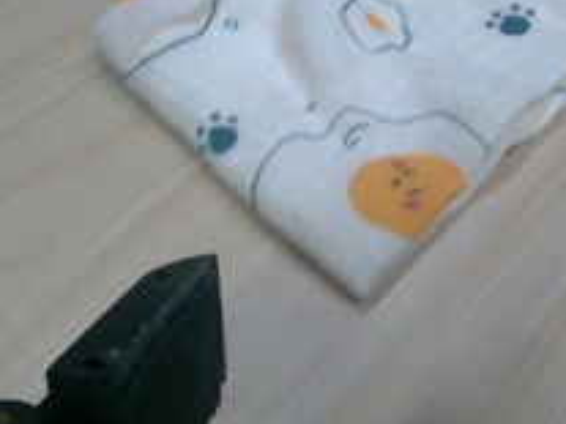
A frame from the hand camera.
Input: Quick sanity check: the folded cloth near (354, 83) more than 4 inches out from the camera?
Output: Yes
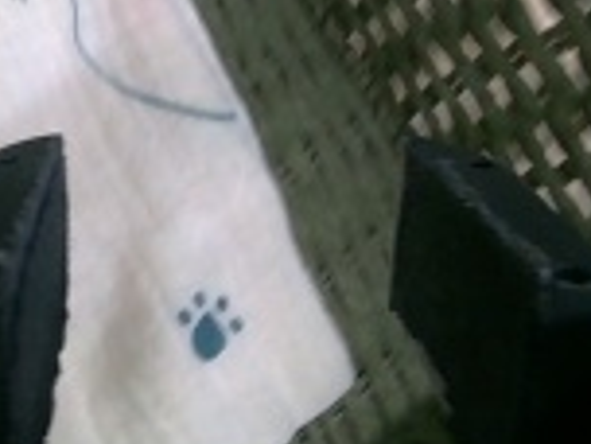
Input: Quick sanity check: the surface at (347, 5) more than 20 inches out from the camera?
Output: No
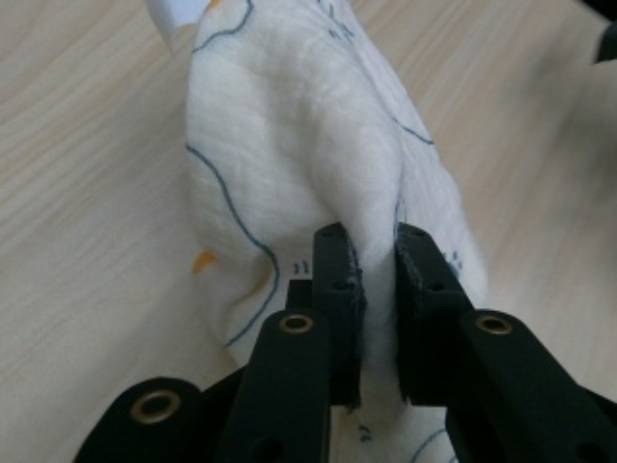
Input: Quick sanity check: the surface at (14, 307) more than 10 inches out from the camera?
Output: No
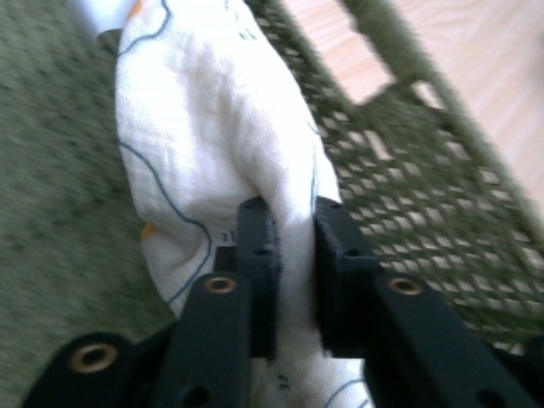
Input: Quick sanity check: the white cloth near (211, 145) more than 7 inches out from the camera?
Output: No
